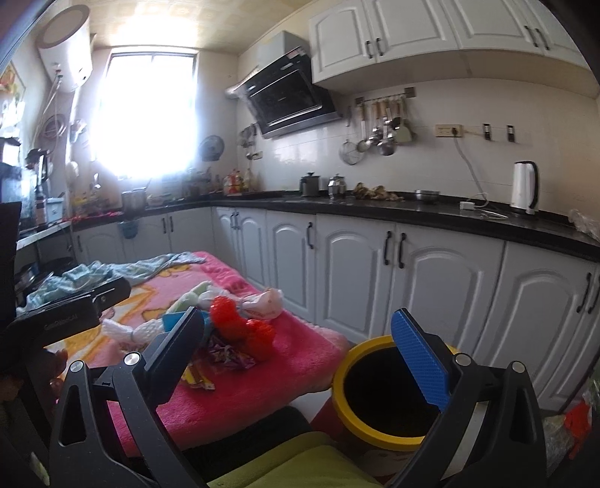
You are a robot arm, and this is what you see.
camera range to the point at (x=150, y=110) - 173 centimeters
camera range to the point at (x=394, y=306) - 82 centimeters
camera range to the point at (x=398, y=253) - 76 centimeters
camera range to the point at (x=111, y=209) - 158 centimeters
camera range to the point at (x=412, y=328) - 9 centimeters
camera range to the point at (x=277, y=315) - 43 centimeters
